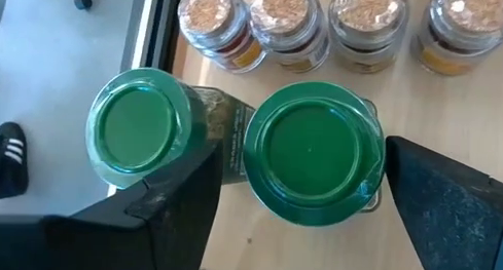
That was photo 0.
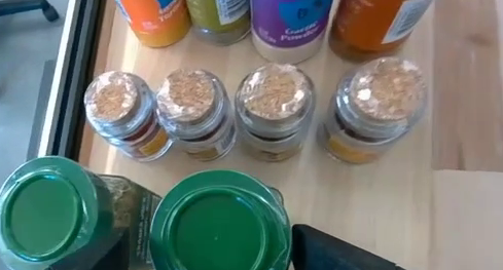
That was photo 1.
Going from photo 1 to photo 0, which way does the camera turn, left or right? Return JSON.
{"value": "left"}
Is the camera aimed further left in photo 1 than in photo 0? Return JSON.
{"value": "no"}
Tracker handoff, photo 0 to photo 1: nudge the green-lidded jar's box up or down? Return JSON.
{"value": "down"}
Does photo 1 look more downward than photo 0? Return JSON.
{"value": "no"}
